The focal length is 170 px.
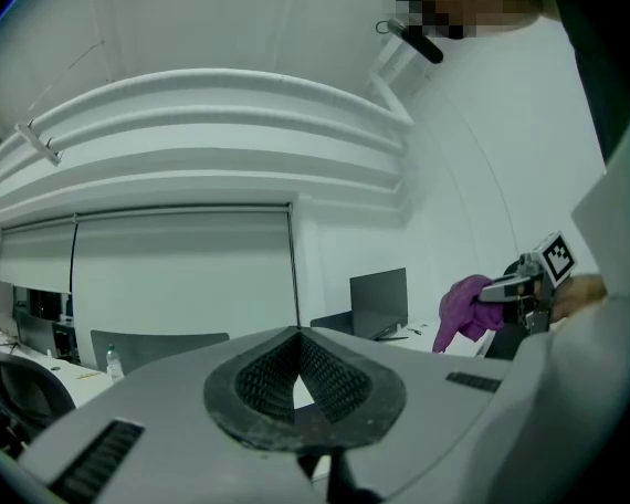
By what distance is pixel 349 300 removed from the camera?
1088 mm

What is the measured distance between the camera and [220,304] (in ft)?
3.036

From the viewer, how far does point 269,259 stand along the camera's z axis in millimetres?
1109

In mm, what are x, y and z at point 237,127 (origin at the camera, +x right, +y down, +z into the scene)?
(-492, -811, 849)

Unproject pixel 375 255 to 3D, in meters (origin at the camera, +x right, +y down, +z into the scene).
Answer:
(0.464, 0.031, 1.255)

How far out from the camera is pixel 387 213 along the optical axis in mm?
1417

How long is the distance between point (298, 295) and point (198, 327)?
2.249 ft

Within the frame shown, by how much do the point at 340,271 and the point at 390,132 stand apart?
49.19 inches

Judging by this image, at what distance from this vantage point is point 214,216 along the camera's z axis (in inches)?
39.53

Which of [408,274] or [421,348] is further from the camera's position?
[408,274]

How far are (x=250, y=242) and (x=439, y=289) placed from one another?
153.6cm

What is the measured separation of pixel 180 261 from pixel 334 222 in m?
1.062

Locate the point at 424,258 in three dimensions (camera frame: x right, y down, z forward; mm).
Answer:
(966, 58, 1338)

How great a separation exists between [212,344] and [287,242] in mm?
795

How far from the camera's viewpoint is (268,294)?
3.484 feet

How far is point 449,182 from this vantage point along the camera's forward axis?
1.113 metres

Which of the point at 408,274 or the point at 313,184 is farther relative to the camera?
the point at 408,274

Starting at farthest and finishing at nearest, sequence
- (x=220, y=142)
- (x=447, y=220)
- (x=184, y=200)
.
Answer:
(x=447, y=220), (x=184, y=200), (x=220, y=142)

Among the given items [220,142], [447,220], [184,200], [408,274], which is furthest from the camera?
[408,274]

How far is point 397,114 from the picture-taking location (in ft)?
2.895

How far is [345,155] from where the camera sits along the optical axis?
1.169 metres

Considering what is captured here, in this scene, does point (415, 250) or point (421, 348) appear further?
point (415, 250)

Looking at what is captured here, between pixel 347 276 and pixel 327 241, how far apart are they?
0.900 feet
